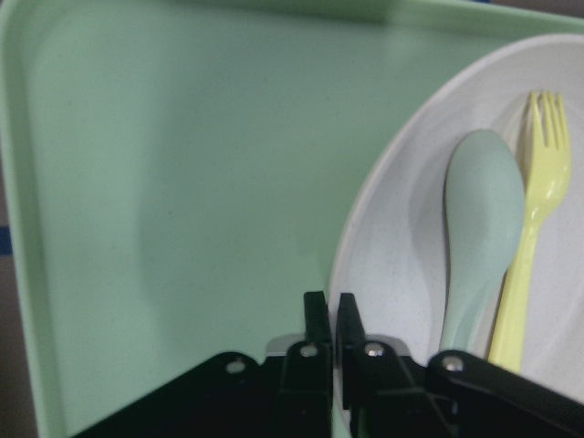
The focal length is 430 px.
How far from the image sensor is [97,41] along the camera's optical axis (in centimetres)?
14.7

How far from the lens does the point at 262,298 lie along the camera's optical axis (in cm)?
18.8

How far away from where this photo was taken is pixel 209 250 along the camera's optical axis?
175 mm

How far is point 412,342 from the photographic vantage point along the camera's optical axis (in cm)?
20.9

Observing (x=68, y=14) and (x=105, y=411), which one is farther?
(x=105, y=411)

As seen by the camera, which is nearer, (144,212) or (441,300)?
(144,212)

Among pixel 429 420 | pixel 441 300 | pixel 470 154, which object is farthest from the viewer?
pixel 441 300

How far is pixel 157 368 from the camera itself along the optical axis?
0.176 m

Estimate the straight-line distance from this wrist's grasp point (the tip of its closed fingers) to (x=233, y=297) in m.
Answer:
0.047

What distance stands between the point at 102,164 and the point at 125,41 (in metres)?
0.044

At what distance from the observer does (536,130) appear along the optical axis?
20.5 centimetres

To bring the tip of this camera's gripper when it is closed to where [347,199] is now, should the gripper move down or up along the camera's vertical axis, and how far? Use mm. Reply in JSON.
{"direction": "up", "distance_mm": 47}

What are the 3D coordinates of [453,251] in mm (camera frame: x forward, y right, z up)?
(204, 74, -16)

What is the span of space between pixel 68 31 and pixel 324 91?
0.097m

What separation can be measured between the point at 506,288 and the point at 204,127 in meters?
0.175

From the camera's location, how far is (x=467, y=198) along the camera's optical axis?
0.193m

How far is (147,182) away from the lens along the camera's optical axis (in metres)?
0.161

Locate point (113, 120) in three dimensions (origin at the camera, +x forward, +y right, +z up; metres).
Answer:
(0.153, -0.067, 0.035)

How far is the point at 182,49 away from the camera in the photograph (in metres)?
0.158

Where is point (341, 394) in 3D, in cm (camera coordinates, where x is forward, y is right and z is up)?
(13.4, 1.3, -5.6)

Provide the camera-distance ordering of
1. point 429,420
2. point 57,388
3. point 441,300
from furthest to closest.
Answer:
point 441,300 → point 57,388 → point 429,420

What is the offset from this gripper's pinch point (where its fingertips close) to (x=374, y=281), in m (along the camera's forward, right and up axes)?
(0.032, 0.022, 0.010)

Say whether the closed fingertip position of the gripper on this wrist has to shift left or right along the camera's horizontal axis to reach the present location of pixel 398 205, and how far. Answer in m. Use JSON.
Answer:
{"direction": "right", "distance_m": 0.032}

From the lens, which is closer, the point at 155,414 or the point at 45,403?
the point at 155,414

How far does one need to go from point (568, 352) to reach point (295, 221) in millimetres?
188

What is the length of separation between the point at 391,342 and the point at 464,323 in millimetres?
99

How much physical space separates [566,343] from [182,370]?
21.9cm
